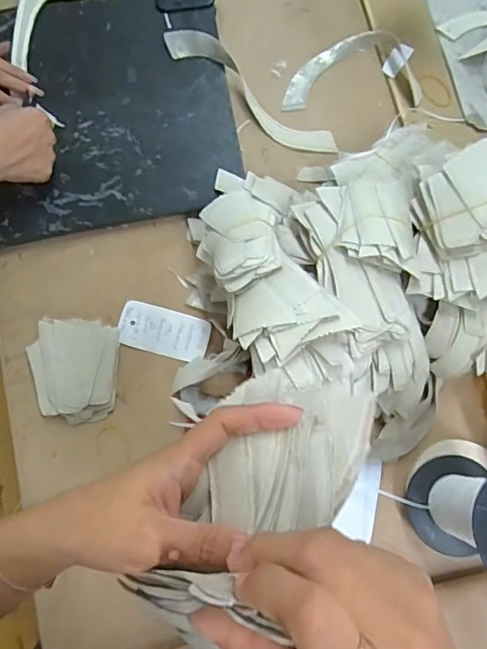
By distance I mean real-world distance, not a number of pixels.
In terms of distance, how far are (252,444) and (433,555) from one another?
353 mm

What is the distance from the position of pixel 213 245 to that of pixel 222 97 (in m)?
0.216

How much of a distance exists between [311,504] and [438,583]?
34.4 cm

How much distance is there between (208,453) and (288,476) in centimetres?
4.5

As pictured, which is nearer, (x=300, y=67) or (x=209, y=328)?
(x=209, y=328)

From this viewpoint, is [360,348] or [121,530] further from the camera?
[360,348]

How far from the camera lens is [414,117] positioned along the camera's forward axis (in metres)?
0.636

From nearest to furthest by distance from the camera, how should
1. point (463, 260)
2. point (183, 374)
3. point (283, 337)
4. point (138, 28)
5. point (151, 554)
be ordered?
1. point (151, 554)
2. point (283, 337)
3. point (463, 260)
4. point (183, 374)
5. point (138, 28)

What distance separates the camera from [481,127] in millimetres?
629

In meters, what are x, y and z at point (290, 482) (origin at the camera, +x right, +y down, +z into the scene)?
(0.025, 0.082, 0.264)

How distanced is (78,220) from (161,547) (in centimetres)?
43.7

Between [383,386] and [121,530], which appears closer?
[121,530]

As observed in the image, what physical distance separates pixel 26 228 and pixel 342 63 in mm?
447

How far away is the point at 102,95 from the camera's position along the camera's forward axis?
24.22 inches

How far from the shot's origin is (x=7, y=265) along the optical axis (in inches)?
23.55

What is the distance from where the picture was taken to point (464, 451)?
1.769ft

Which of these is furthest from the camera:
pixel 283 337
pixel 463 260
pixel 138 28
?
pixel 138 28

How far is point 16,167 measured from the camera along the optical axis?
0.543m

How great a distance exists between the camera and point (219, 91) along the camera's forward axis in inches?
24.12

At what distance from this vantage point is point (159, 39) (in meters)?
0.621

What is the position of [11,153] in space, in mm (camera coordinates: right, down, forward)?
(-244, -180, 534)

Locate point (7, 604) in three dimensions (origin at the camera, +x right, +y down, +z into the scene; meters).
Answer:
(-0.139, 0.165, 0.298)

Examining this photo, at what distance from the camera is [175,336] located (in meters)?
0.582
